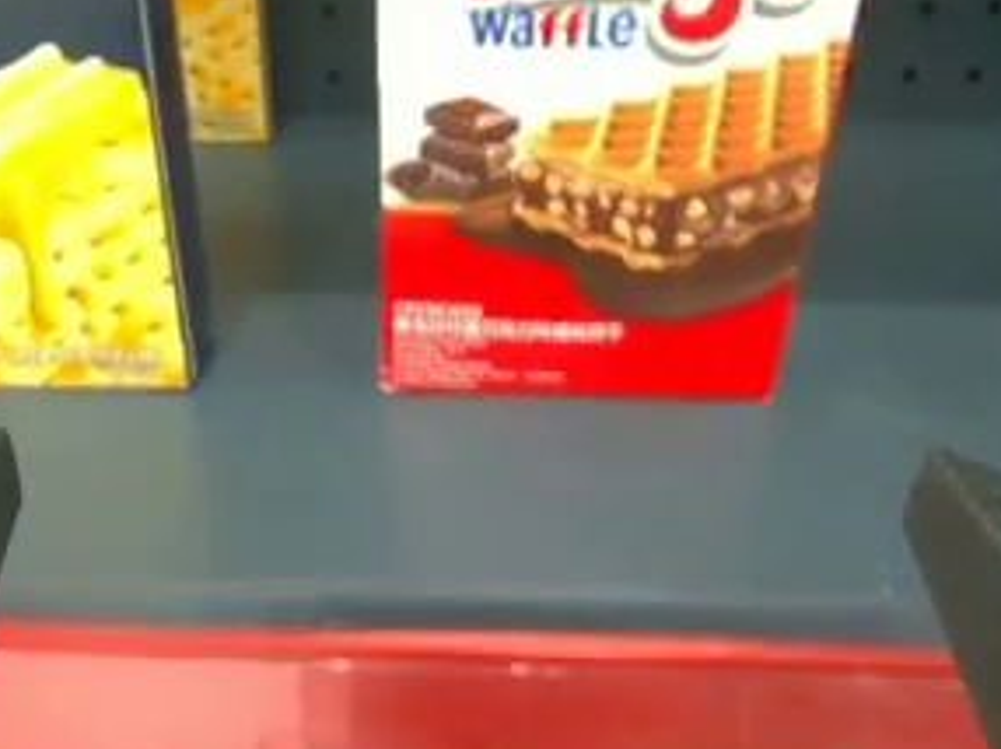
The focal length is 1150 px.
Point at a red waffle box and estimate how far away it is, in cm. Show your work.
Location: (617, 36)
Edge pixels: (383, 150), (824, 150)
Size in the image = 824 − 383 = 441 px
Physical size ≈ 9.4 cm
Distance from the camera = focal length × physical size / size in the image = 1150 × 9.4 / 441 = 24.5 cm
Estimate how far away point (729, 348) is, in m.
0.276
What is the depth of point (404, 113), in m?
0.242
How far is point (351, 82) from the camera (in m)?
0.450
